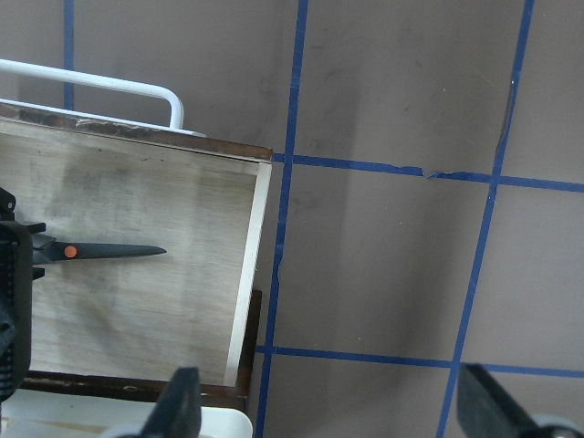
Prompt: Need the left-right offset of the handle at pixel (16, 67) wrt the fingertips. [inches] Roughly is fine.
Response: 9 inches left

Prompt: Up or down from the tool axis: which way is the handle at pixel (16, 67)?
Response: Up

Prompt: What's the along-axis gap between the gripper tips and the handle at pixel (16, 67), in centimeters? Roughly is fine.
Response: About 17 centimeters

